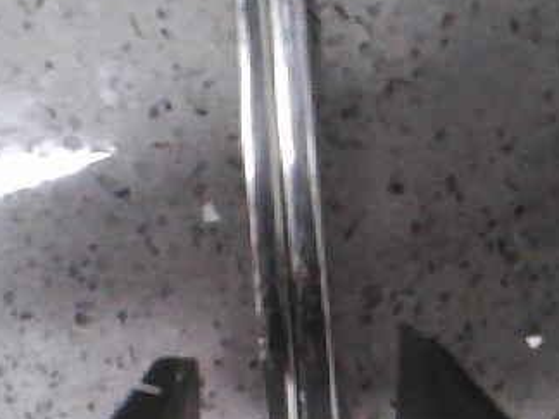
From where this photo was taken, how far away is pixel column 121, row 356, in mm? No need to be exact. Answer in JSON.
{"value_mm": 142}
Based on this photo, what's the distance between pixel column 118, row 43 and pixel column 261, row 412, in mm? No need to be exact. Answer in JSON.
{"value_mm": 66}
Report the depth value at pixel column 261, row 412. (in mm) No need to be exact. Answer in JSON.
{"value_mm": 146}
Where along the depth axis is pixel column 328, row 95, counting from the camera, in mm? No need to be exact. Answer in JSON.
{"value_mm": 132}
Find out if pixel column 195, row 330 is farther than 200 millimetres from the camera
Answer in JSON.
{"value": false}
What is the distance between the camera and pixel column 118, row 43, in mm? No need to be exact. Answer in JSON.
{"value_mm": 129}
